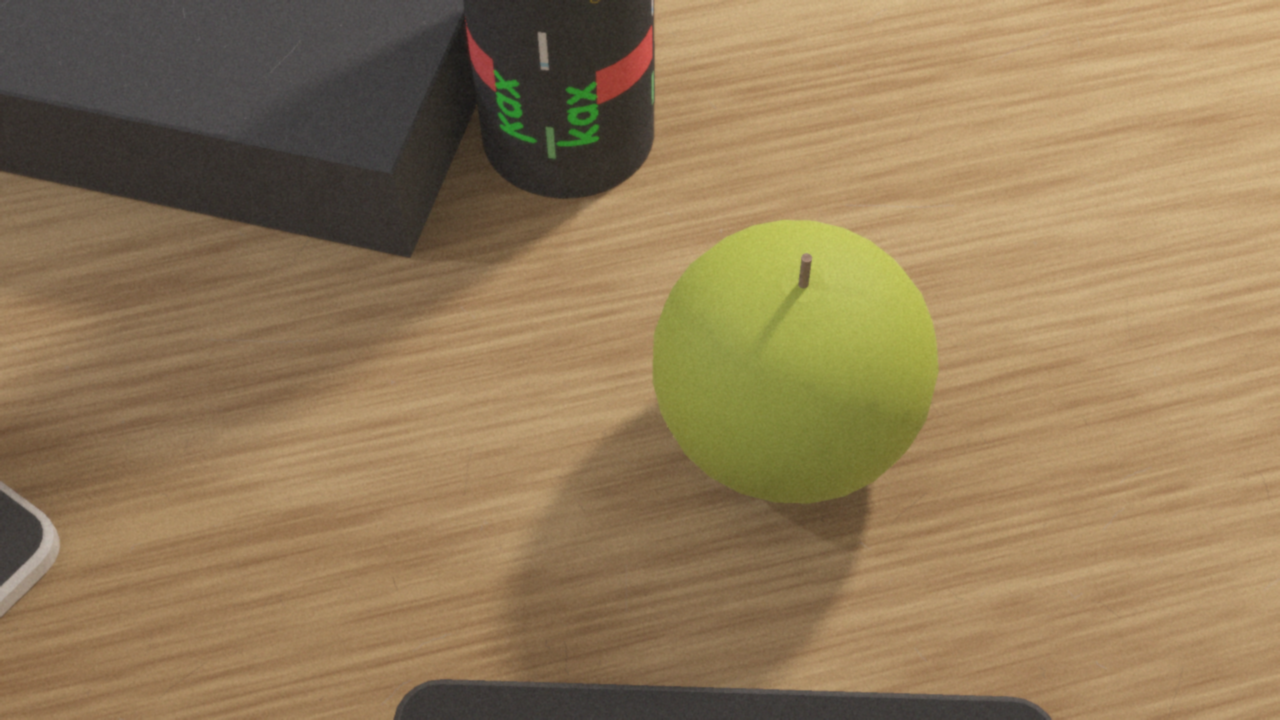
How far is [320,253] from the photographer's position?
470 millimetres

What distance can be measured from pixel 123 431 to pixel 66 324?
4.1cm

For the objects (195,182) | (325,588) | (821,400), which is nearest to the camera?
(821,400)

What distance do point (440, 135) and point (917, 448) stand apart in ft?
0.527

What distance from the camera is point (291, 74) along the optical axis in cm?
45.6

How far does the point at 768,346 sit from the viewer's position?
0.376 meters

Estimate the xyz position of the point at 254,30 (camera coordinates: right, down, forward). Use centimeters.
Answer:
(-10.9, -9.3, 46.6)

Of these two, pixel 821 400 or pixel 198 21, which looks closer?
pixel 821 400

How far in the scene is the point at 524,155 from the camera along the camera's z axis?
1.535 feet

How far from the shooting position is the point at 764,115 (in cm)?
49.7

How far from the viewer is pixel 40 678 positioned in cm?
39.9

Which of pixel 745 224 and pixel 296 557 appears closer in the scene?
pixel 296 557

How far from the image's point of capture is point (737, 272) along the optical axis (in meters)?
0.387

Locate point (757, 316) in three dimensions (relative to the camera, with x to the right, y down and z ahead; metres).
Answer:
(0.027, -0.010, 0.379)

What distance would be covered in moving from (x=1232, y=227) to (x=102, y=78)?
0.321 meters

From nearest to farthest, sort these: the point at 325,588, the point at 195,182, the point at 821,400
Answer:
the point at 821,400
the point at 325,588
the point at 195,182

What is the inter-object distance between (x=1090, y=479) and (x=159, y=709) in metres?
0.239

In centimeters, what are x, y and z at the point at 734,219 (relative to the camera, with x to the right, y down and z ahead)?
(2.7, -4.0, 47.5)

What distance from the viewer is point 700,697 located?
0.386 meters

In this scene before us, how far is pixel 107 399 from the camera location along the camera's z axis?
0.443 metres

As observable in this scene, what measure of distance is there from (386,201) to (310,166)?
0.022m

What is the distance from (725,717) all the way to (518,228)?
16.1cm
